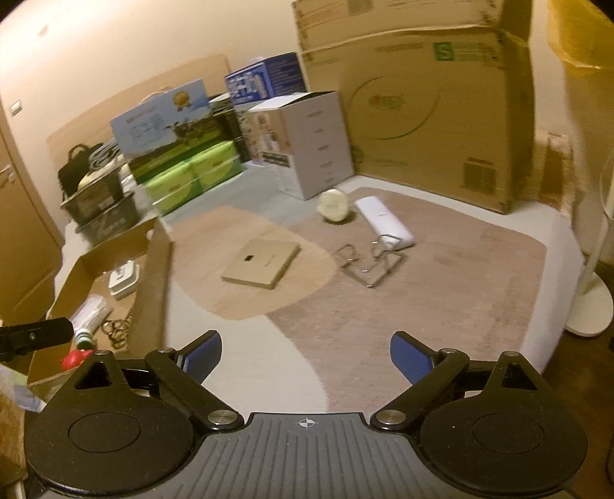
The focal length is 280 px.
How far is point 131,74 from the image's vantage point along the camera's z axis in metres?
1.252

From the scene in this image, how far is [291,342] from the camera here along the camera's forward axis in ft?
0.951

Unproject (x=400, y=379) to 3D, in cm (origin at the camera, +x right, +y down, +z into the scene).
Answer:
(8.2, 9.9, 22.8)

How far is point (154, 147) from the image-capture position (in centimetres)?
62.8

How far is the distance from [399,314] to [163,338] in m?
0.289

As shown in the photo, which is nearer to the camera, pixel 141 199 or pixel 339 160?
pixel 339 160

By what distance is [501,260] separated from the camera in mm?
293

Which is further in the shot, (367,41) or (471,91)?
(367,41)

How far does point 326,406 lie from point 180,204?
2.072 ft

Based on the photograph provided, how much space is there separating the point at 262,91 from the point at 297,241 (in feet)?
1.242

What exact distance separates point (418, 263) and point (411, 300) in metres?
0.061

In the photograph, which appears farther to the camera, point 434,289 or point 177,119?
point 177,119

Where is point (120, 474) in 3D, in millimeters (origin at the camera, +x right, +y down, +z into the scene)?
(-33, 38, 33)

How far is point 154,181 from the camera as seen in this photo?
2.033ft

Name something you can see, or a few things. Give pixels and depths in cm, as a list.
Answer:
- rug [441, 292]: 28.8 cm
- pale stone [333, 205]: 43.0 cm
- flat gold box [261, 263]: 39.0 cm

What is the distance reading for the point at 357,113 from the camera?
46.3cm

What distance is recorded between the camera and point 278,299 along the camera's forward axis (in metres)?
0.344

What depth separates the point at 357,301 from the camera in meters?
0.310
